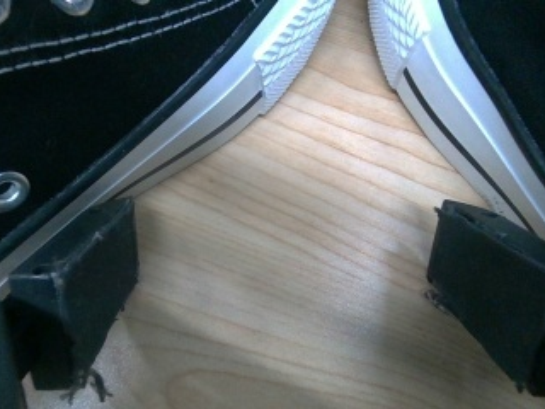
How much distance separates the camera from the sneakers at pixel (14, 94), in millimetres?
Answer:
The sneakers at pixel (14, 94) sits about 59 mm away.
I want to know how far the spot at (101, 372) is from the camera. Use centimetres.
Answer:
Roughly 8.7 cm from the viewpoint.
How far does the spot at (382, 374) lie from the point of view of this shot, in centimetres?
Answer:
Roughly 9.3 cm.
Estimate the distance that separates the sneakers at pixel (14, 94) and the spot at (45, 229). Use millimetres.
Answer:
They're about 28 mm apart.
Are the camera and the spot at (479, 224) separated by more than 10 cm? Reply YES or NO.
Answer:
NO.
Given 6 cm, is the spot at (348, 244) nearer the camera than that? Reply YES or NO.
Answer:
NO.
